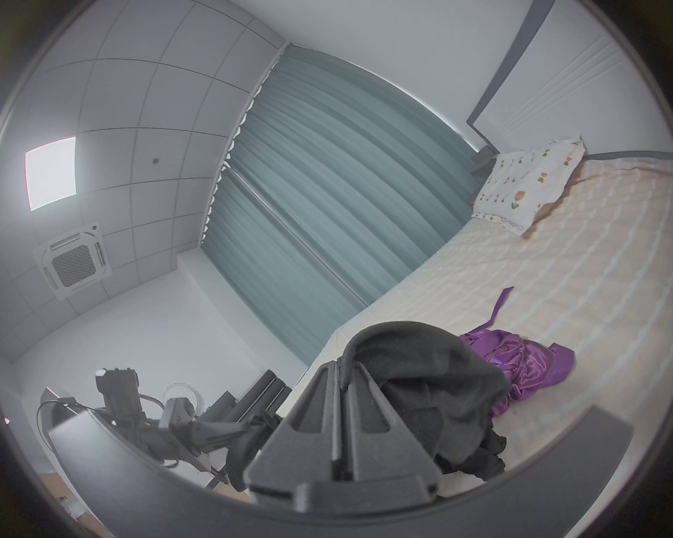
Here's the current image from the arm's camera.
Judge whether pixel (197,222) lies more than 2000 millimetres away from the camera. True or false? True.
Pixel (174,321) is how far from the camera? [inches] The depth is 84.3 inches.
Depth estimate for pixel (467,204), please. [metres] Estimated at 1.225 metres.
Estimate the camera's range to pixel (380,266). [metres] Maybe 1.698 metres.
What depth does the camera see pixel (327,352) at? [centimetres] 136.0 centimetres or so.
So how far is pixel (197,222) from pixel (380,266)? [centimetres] ~283.0 centimetres
